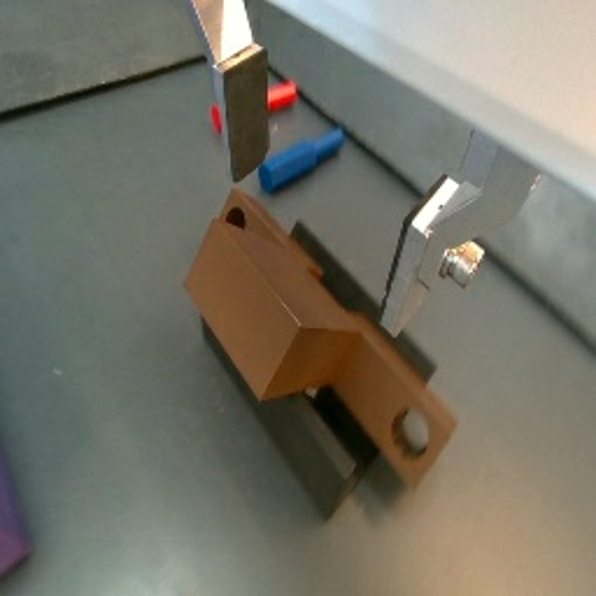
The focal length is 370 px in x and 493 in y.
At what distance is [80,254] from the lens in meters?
0.273

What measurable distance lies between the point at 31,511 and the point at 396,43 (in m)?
0.223

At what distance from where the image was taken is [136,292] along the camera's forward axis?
26.1 centimetres

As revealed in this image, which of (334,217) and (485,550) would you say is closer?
(485,550)

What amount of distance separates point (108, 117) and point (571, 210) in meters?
0.430

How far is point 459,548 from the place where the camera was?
19.7 centimetres

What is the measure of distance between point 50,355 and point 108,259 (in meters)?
0.068

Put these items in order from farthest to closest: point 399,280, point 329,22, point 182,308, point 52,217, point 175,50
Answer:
1. point 175,50
2. point 52,217
3. point 182,308
4. point 399,280
5. point 329,22

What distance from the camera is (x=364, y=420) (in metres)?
0.198

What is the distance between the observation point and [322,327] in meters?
0.155

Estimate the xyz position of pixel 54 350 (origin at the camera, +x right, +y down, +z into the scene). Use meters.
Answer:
(-0.150, 0.024, 0.230)

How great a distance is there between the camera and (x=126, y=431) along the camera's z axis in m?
0.209

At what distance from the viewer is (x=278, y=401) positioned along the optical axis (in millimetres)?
188

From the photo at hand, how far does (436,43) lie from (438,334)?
22.9 centimetres

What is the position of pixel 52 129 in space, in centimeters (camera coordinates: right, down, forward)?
(-23.1, -12.4, 34.9)

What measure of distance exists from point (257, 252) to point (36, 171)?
0.262 meters

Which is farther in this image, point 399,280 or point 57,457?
point 57,457

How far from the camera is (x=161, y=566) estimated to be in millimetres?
177

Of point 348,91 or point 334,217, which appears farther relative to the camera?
point 348,91

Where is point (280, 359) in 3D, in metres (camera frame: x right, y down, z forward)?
(-0.004, 0.017, 0.144)

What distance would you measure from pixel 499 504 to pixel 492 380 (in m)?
0.068

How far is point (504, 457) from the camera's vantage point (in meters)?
0.227

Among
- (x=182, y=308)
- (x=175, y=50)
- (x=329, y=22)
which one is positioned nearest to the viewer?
(x=329, y=22)
